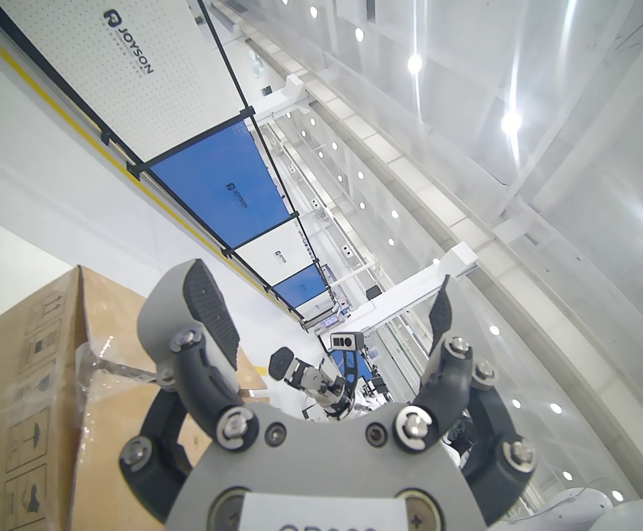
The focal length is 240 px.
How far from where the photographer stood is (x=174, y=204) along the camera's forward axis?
236.4 centimetres

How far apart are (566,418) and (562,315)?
10.271ft

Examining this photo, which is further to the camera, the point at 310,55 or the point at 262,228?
the point at 310,55

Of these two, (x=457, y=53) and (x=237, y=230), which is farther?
(x=457, y=53)

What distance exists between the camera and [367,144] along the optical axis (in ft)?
31.26

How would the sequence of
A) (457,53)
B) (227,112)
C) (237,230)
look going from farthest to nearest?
(457,53) → (237,230) → (227,112)

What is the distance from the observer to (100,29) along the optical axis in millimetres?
1226

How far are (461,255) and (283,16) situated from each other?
1361.4cm

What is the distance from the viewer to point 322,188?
10699 millimetres

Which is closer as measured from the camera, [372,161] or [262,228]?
[262,228]

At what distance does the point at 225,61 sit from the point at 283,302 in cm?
414.9

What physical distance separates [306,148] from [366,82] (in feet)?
11.99

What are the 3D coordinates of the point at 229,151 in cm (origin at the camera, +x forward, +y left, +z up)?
(221.3, 92.5, 106.6)

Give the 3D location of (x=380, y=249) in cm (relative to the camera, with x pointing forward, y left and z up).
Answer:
(992.6, -213.3, 66.3)

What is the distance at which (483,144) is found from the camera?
707.3 centimetres

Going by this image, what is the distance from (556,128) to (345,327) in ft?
24.61

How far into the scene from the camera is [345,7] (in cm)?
854.6

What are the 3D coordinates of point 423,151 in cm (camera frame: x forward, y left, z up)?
(877.1, -350.9, 419.7)

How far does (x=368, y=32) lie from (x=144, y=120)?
10.47 meters

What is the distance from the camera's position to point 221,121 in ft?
6.51

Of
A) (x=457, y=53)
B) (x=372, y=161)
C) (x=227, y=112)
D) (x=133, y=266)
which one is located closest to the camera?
(x=133, y=266)

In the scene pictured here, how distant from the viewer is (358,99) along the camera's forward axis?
10.04 meters

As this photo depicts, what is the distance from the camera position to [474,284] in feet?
27.11
